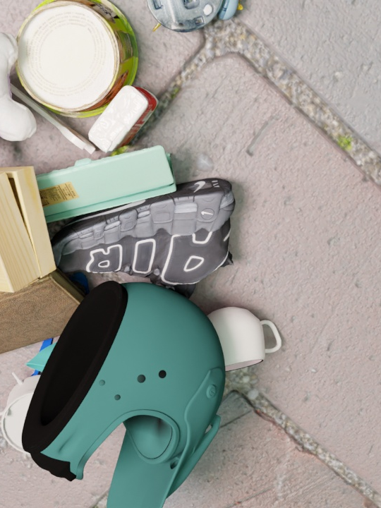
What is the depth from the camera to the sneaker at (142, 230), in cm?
82.8
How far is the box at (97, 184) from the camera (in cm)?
78.5
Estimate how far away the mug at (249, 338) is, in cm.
86.3
